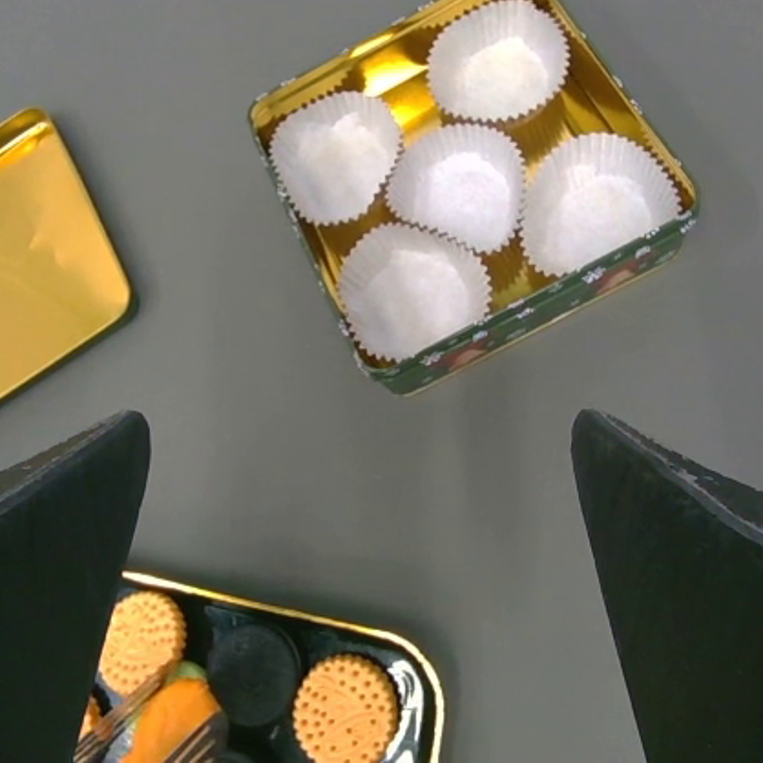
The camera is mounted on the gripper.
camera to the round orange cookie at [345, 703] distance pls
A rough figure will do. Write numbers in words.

twelve inches

